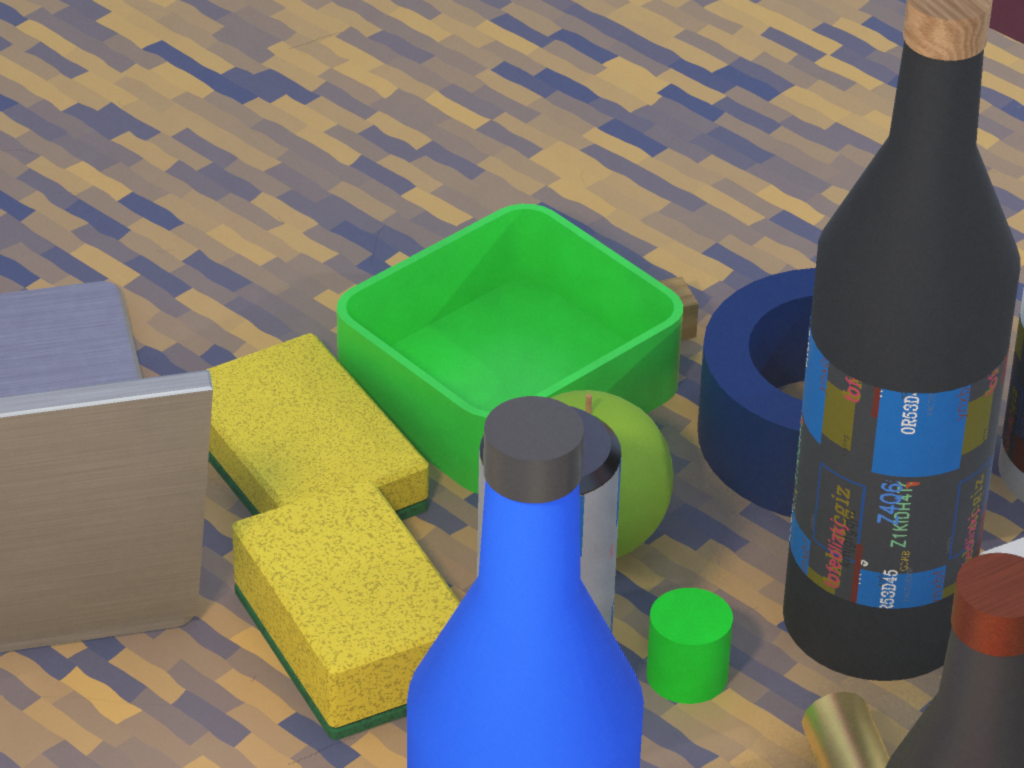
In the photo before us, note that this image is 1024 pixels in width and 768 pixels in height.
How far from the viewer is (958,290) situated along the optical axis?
1267mm

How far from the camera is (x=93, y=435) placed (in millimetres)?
1235

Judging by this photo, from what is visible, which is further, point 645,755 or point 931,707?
point 645,755

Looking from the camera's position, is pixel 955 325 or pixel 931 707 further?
pixel 955 325

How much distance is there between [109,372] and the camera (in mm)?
1507

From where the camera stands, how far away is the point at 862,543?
1.343 meters

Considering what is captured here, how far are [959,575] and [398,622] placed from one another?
1.042 ft

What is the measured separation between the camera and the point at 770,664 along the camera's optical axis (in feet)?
4.571

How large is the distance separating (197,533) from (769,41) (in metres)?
0.531

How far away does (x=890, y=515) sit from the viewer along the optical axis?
133.1 centimetres

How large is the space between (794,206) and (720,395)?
0.662ft

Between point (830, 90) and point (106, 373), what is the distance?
0.412 m

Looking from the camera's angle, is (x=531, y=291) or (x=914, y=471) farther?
(x=531, y=291)

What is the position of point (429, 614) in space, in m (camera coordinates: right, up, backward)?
(-0.032, -0.090, -1.355)

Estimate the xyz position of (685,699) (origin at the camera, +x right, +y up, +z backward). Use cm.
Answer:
(6.9, -12.5, -137.4)

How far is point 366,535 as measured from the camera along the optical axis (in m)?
1.389

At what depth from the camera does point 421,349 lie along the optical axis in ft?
5.046

